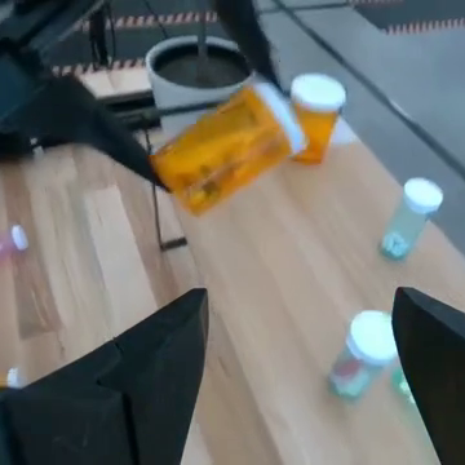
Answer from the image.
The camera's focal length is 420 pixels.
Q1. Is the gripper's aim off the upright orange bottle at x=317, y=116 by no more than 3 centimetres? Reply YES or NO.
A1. NO

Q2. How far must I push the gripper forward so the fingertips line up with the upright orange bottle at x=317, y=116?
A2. 26.3 centimetres

